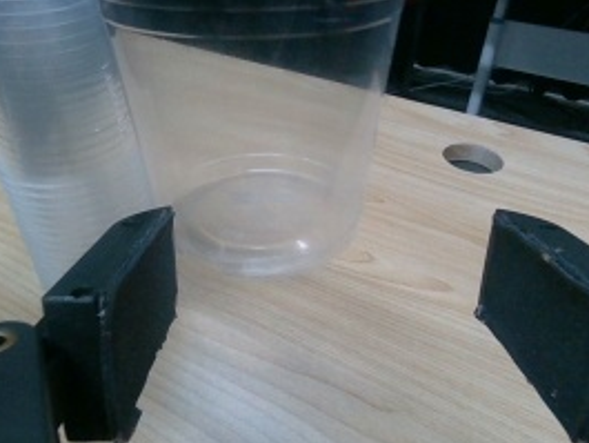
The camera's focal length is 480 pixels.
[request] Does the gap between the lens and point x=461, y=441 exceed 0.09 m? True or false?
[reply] true
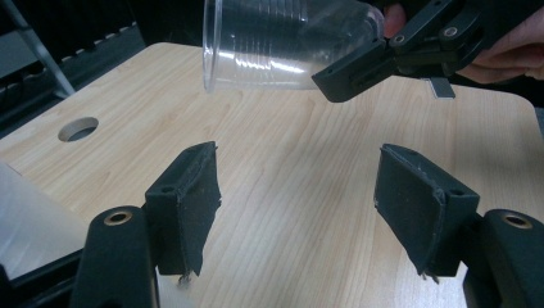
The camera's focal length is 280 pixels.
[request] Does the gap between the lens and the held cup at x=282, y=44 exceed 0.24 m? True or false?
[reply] false
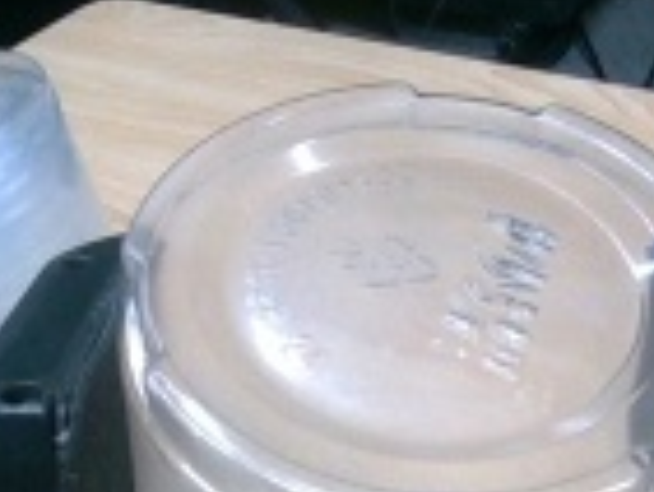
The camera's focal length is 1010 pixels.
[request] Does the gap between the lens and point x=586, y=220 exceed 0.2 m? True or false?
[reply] false
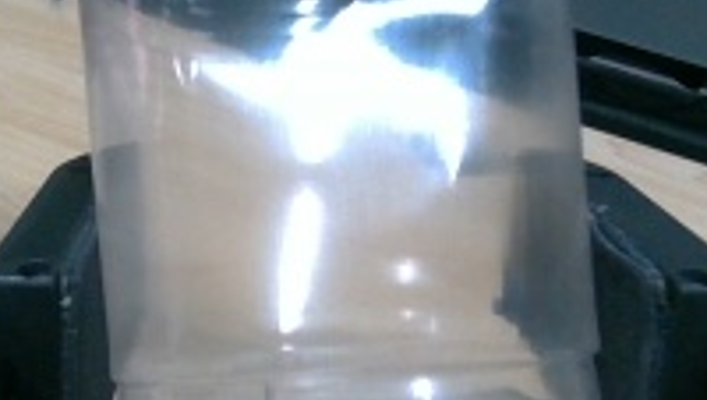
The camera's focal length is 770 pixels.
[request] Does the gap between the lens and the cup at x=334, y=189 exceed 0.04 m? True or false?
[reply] true
